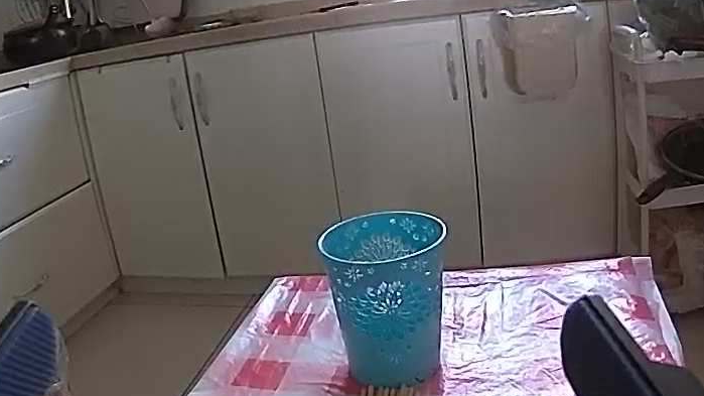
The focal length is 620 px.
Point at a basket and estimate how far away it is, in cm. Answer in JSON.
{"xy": [406, 297], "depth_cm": 58.3}
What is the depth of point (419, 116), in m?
1.56
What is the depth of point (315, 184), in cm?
168.3
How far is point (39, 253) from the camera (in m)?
1.56
